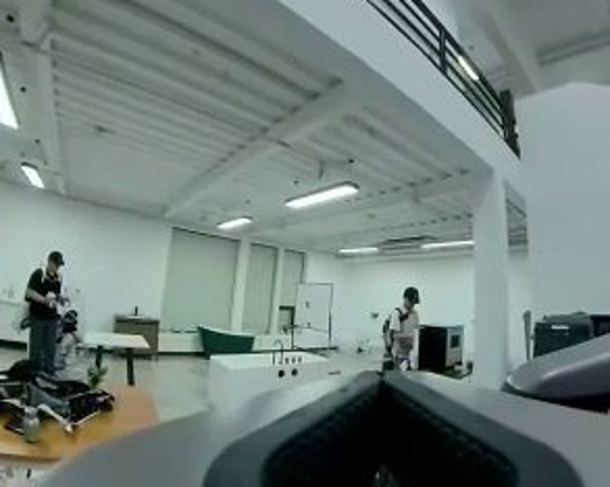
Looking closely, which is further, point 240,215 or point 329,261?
point 329,261

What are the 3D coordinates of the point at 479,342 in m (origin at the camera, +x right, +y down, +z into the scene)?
(1.494, 0.904, 2.420)

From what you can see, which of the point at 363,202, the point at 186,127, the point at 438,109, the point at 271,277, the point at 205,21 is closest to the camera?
the point at 205,21

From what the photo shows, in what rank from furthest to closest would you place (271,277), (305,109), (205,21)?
(271,277)
(305,109)
(205,21)

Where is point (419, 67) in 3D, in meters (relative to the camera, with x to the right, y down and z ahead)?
(0.726, -1.186, 1.813)

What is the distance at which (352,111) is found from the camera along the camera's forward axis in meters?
2.416

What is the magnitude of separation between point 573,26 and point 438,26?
423.1cm

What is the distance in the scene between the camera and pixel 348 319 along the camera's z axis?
7541 mm

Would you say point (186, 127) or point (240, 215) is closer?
point (186, 127)

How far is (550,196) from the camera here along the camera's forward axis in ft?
9.221

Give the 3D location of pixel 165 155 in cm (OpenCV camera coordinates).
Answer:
(-172.9, -104.8, 374.6)

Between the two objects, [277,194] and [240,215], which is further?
[240,215]

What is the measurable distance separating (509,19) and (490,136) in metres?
3.351

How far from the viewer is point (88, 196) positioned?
5502mm

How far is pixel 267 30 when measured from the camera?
137.6 centimetres

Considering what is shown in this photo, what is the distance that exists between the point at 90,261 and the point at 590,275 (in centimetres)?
751.7

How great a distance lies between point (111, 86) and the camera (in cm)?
237.9

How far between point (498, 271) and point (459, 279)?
3.155 m

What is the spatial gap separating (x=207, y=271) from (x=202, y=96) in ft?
15.208

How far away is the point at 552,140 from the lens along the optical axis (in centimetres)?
283.0

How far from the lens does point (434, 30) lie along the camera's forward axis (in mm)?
2399

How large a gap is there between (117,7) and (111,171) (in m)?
3.357

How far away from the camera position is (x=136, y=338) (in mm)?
3929
